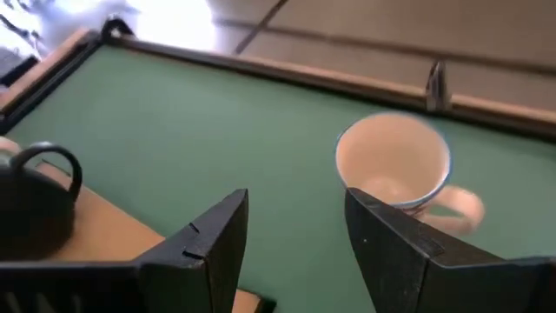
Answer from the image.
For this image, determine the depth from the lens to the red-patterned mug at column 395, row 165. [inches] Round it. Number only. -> 9
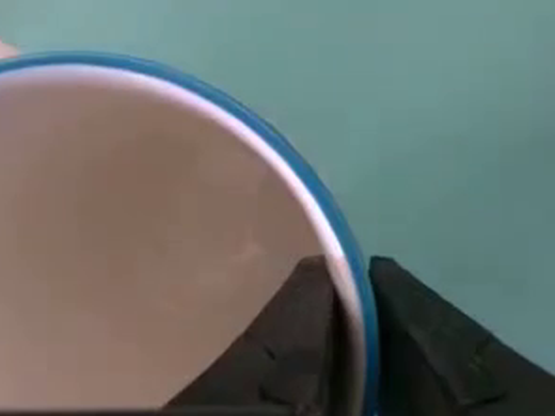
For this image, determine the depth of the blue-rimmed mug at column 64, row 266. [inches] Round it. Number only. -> 5
